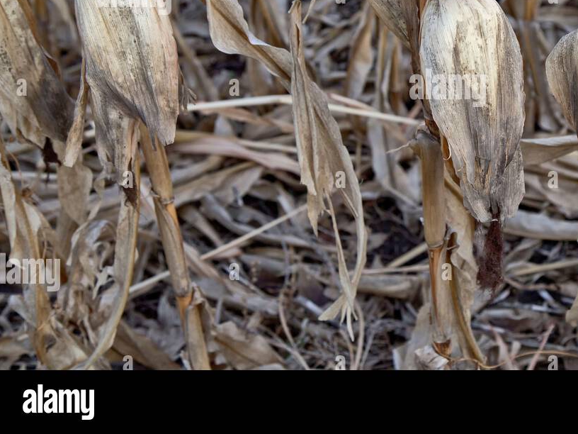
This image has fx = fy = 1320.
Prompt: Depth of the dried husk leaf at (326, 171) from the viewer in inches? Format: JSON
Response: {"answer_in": 47.5}

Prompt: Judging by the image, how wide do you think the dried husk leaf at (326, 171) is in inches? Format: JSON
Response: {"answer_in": 1.9}

